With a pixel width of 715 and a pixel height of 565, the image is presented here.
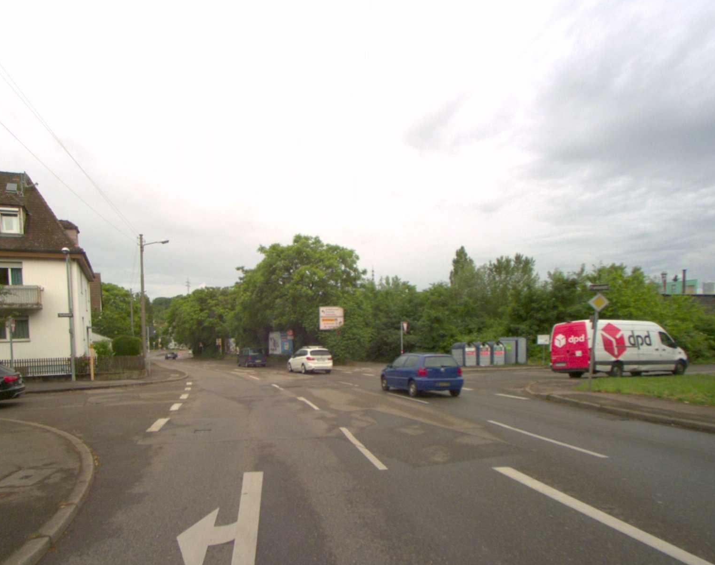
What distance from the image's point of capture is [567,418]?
35.2ft

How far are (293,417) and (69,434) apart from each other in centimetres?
521

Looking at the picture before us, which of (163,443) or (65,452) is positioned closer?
(65,452)

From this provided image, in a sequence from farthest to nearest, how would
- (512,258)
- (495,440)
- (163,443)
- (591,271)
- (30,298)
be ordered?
(512,258), (591,271), (30,298), (495,440), (163,443)

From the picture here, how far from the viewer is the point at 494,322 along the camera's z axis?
41.3 m

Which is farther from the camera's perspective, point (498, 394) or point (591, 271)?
point (591, 271)

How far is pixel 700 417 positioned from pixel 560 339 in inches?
442

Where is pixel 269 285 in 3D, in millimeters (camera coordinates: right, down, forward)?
(-7833, 238, 37027)

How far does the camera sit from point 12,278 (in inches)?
798

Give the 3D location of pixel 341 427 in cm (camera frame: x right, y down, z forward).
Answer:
(-36, 310, 896)

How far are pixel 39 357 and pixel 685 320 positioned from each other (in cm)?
4651

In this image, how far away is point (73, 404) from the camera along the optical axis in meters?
12.1

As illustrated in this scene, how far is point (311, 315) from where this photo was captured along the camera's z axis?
132ft

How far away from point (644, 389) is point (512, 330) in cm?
2229

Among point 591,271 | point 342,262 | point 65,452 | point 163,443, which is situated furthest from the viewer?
point 342,262

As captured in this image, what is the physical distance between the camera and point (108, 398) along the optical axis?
13.6 meters

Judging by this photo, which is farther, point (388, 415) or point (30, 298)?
point (30, 298)

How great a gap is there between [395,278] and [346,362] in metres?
23.3

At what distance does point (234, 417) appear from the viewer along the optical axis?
33.4 feet

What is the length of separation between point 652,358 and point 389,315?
1025 inches

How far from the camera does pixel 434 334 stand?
38.1 m

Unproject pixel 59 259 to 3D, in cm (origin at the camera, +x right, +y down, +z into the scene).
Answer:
(-1611, -143, 2130)

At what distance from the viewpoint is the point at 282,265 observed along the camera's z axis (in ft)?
124
